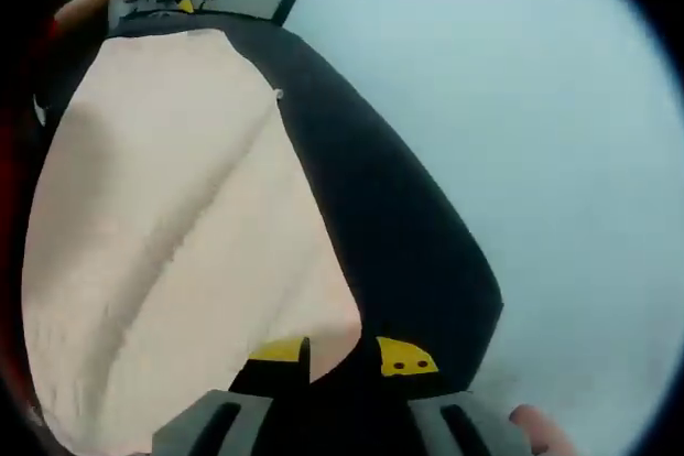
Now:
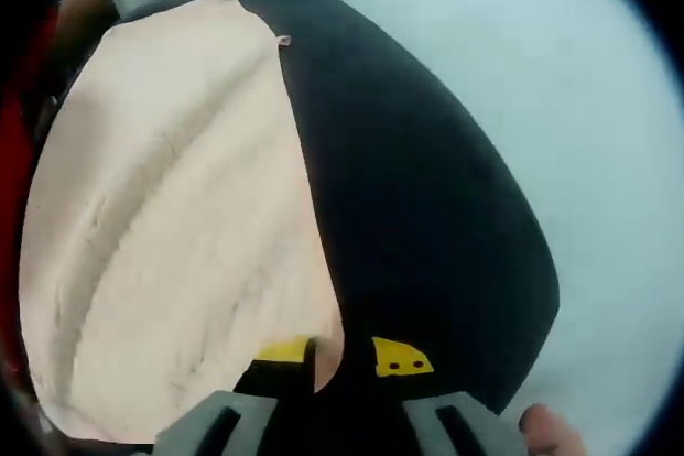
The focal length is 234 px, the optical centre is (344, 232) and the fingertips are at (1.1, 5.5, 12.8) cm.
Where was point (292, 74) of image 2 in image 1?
[292, 127]
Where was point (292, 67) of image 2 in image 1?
[291, 122]
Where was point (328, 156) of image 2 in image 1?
[332, 192]
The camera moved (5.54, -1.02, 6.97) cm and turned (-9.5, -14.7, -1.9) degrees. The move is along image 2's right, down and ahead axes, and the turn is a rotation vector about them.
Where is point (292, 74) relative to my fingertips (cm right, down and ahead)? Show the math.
Same point in image 1: (292, 127)
Lens distortion: too large to triangulate
Depth: about 20.3 cm
Right of the camera: about -5.5 cm
Down from the camera: about -16.8 cm
From the fingertips = (right, down, depth) - fingertips = (-5.5, -16.8, 20.3) - (1.1, 5.5, 12.8) = (-6.6, -22.3, 7.5) cm
Between the fingers? no
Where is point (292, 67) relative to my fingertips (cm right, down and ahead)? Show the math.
Same point in image 1: (291, 122)
Lens distortion: too large to triangulate
Depth: about 20.8 cm
Right of the camera: about -5.8 cm
Down from the camera: about -18.3 cm
From the fingertips = (right, down, depth) - fingertips = (-5.8, -18.3, 20.8) - (1.1, 5.5, 12.8) = (-6.9, -23.8, 8.0) cm
Between the fingers? no
